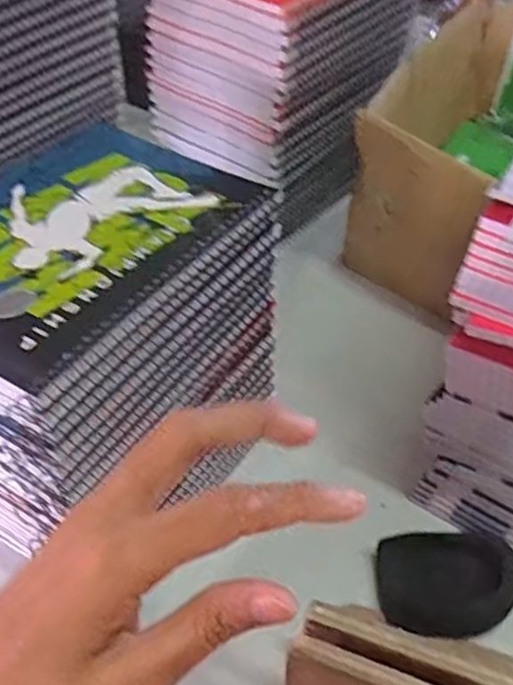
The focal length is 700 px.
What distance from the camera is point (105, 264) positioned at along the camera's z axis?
0.37 metres

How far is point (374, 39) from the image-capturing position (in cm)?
61.8

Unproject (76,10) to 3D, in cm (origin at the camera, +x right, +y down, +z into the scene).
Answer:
(-13.6, -25.0, 54.1)

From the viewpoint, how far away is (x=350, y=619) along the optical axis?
12.51 inches

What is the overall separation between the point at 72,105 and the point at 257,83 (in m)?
0.15

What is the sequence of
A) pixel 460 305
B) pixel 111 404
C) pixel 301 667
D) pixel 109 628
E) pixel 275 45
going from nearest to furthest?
pixel 109 628, pixel 301 667, pixel 111 404, pixel 460 305, pixel 275 45

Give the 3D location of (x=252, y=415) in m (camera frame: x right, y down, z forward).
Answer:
(-0.001, 0.025, 0.242)

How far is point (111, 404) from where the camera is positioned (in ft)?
1.14

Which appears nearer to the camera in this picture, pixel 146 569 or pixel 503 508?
pixel 146 569

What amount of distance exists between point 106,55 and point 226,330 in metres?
0.30

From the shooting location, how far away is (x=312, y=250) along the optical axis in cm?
66.0

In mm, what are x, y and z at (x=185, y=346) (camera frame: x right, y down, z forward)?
(-40, 2, 390)

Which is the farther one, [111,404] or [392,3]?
[392,3]

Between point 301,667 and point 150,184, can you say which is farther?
point 150,184

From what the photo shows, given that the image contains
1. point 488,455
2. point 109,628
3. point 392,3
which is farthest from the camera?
point 392,3

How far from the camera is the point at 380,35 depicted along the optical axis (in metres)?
0.62

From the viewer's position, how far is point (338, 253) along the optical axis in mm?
656

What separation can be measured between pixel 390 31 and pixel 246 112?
154 millimetres

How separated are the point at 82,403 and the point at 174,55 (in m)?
0.39

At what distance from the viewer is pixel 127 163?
1.416 feet

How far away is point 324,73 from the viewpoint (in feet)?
1.91

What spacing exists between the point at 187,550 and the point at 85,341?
13.6 centimetres

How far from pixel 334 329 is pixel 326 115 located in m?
0.19
